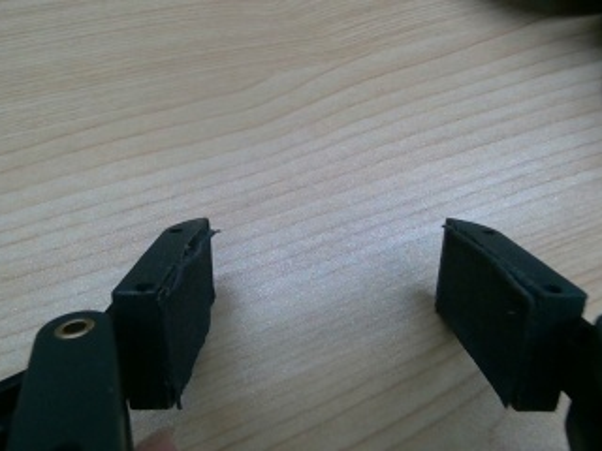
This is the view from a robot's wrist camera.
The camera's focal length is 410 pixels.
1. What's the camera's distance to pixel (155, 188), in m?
I'd say 0.126 meters.
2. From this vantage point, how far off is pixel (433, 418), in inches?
3.8 inches from the camera.
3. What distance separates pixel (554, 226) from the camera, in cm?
Close to 12.3 centimeters.
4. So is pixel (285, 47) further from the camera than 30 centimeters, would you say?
No.
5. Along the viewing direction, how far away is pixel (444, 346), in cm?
Somewhere near 10.5 centimeters.
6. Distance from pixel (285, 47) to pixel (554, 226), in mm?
I get 113 millimeters.
